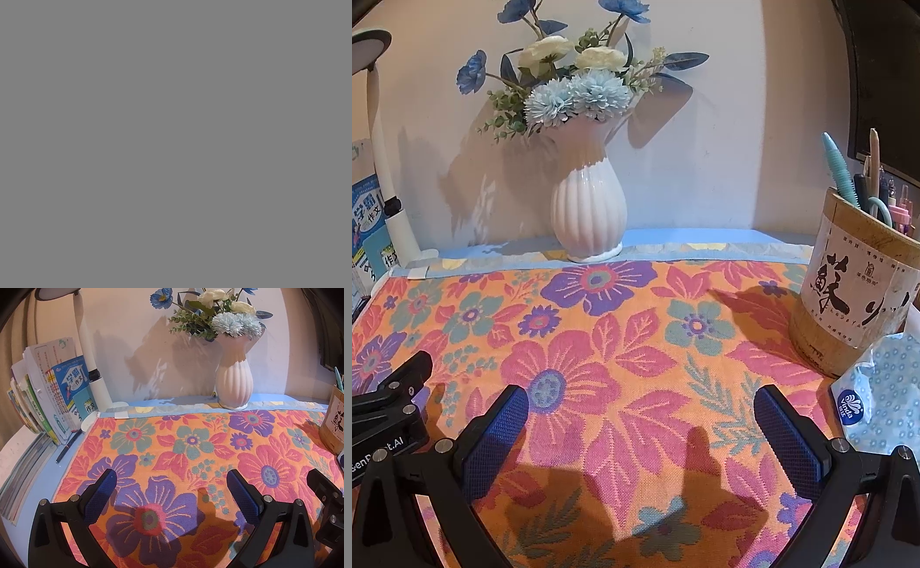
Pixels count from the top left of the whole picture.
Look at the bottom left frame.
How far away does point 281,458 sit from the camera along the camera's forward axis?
148mm

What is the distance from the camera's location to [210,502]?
0.13m

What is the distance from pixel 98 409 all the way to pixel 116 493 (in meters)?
0.29

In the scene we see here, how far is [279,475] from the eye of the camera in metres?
0.13

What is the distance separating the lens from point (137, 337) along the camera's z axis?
11.48 inches

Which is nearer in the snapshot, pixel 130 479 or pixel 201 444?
pixel 130 479

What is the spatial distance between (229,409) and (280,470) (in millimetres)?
185

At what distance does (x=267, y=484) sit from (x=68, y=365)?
506 millimetres

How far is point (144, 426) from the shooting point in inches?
10.48

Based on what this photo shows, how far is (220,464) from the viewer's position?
0.17 m

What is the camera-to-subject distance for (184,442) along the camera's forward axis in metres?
0.21

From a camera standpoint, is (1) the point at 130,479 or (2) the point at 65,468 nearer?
(1) the point at 130,479

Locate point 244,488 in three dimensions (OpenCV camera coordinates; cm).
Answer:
(5.2, 4.0, 7.7)

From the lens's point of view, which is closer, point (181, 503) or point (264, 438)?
point (181, 503)

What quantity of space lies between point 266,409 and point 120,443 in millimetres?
338

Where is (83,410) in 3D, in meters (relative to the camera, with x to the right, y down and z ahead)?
(-0.275, -0.068, 0.348)

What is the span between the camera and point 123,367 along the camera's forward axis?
34.8cm
